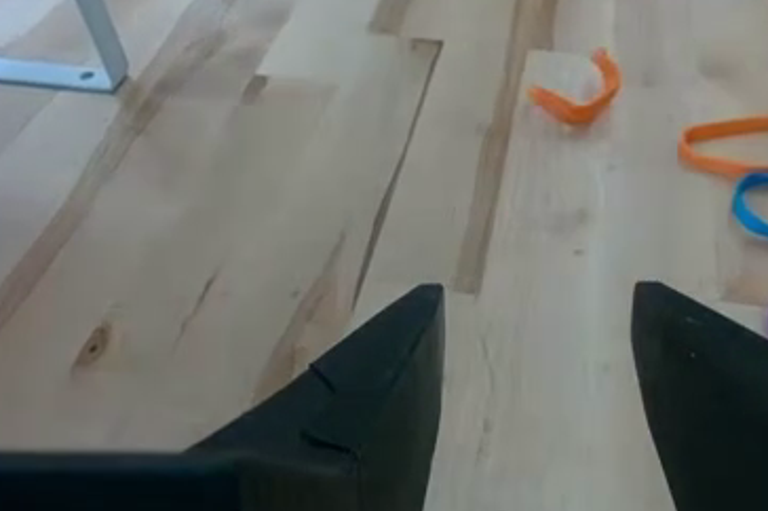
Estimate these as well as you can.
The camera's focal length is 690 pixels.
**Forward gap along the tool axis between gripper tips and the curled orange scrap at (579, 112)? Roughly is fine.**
22 centimeters

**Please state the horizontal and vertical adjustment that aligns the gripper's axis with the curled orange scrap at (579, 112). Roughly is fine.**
right 4 centimeters; down 2 centimeters

